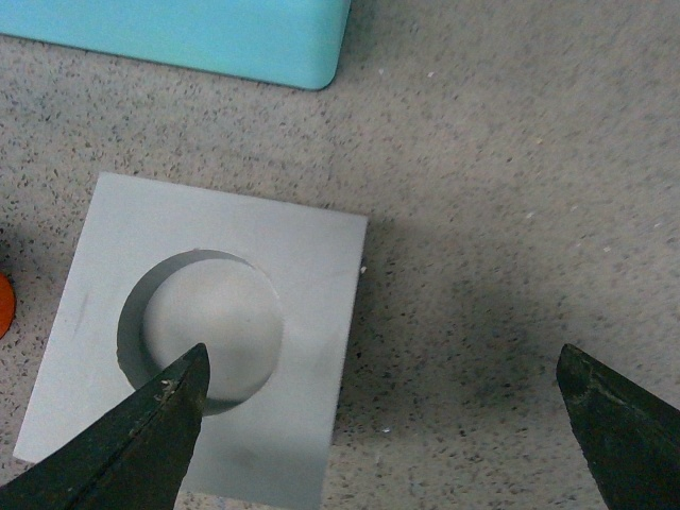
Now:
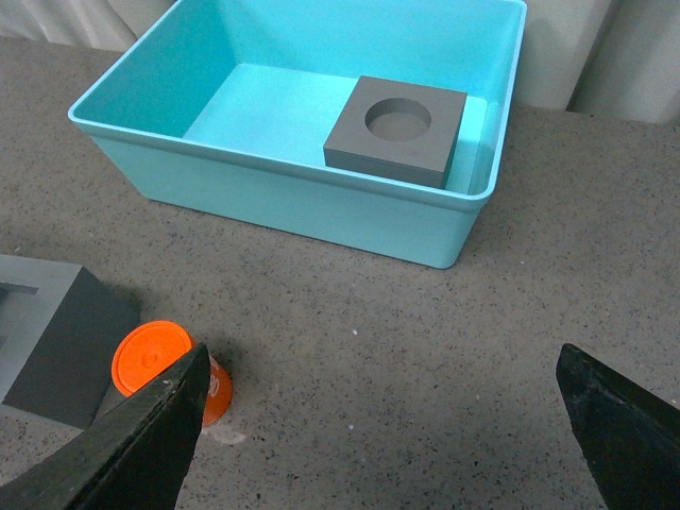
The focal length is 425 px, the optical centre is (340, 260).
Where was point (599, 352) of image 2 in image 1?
[524, 194]
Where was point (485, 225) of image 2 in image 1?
[379, 20]
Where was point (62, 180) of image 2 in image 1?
out of view
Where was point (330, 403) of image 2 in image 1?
hidden
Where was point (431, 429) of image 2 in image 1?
hidden
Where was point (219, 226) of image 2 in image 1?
out of view
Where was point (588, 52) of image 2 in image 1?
out of view
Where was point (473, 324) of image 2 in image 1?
[358, 170]
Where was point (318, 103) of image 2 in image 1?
out of view
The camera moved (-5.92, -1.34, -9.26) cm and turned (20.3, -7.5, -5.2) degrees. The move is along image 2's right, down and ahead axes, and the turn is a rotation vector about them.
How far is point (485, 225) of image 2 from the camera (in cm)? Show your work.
In image 1: (379, 20)
Lens distortion: small
Without the rotation = (379, 20) rotated by (-20.3, 7.5, 5.2) degrees = (442, 195)
Parallax in x = 442 - 485 = -43 px
Pixels from centre = 442 - 340 = 102 px
Depth = (focal length × move right - pixels from centre × move ahead) / parallax = (425 × (-5.92) - 102 × (-9.26)) / (-43) = (-2516 - (-944.52)) / (-43) = -1571.48 / (-43) = 36.5 cm
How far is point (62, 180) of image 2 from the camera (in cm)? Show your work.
In image 1: out of view, so can't triangulate
Depth by eye ≈ 42.7 cm
